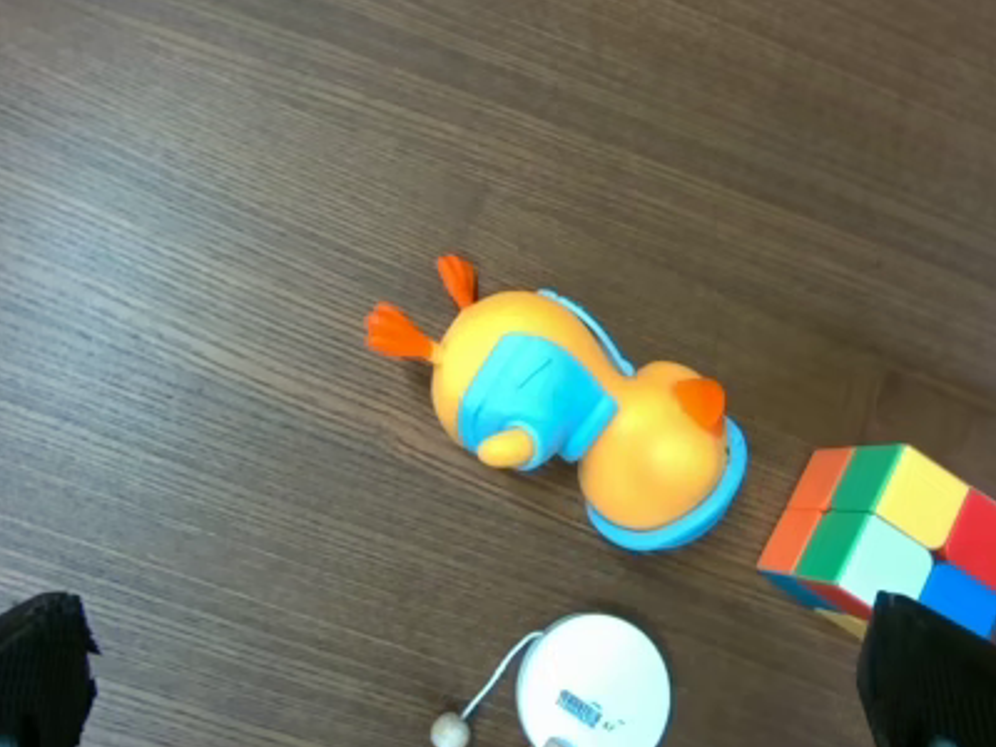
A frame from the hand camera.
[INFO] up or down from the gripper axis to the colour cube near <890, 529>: Down
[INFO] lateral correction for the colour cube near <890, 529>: Right 12.2 centimetres
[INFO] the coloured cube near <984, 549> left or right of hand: Right
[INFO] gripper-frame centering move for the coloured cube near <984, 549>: Right 15.3 centimetres, down 8.8 centimetres
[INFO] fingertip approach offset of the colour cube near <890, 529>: 11.9 centimetres
